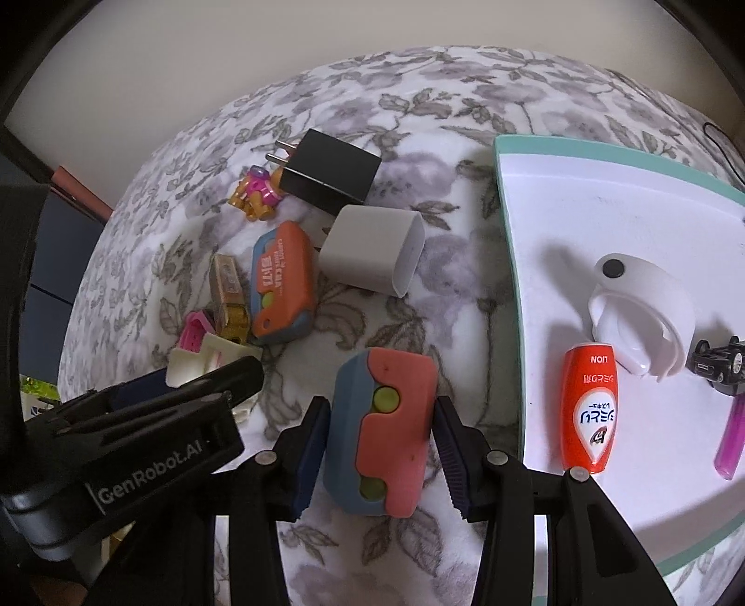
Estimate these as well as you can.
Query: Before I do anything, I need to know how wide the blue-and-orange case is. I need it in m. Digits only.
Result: 0.039
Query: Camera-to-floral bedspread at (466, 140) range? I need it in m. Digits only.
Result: 0.160
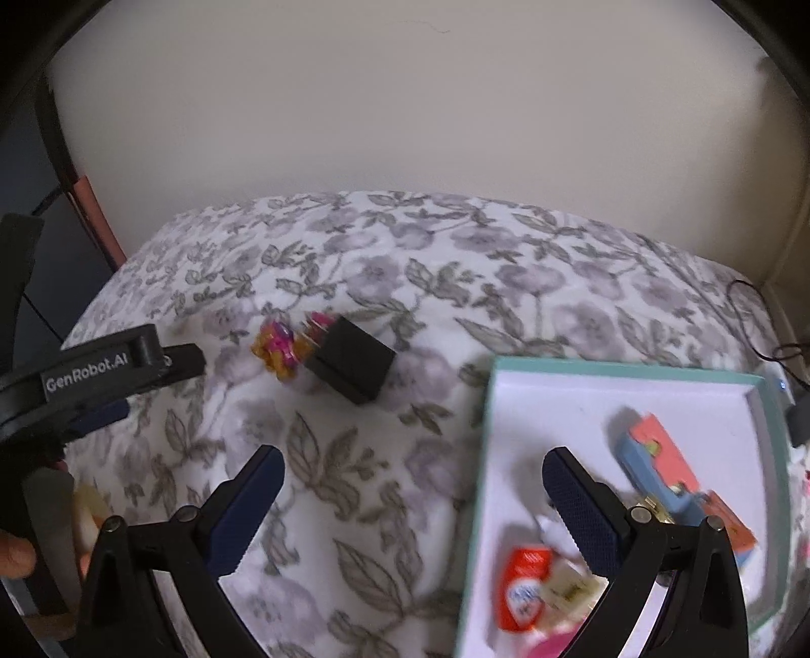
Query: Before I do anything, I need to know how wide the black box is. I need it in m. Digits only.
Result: 0.051
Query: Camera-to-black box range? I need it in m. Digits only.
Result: 0.199
